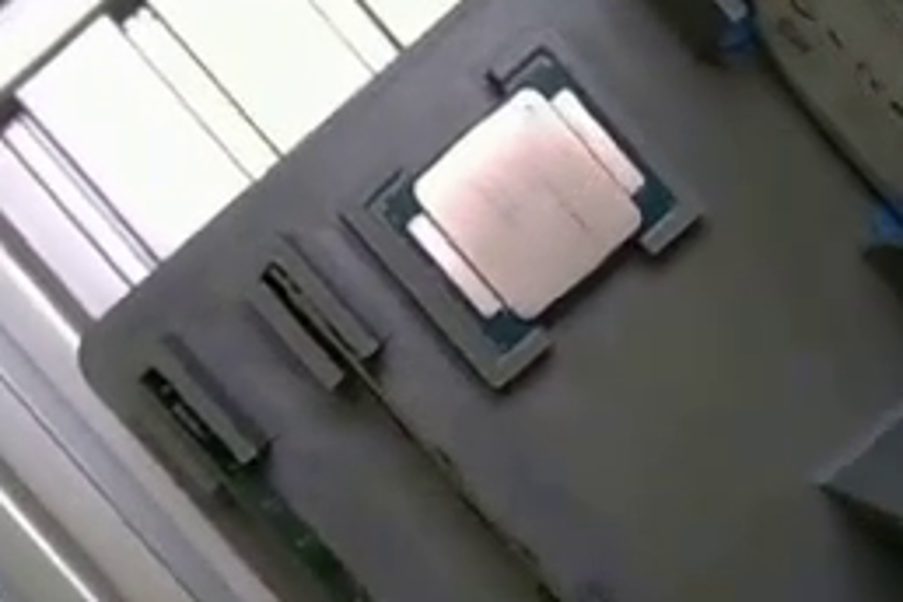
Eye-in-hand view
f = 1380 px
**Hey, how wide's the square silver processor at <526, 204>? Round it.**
Approximately 0.05 meters.

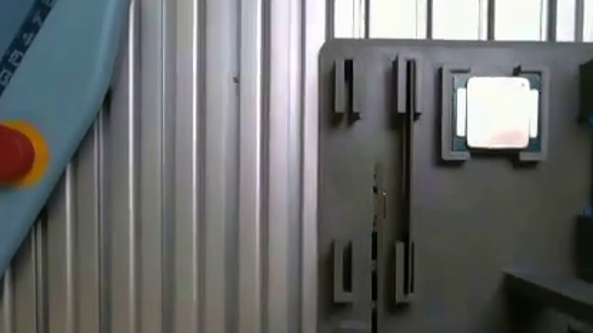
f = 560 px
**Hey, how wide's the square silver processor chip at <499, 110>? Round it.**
Approximately 0.05 meters.

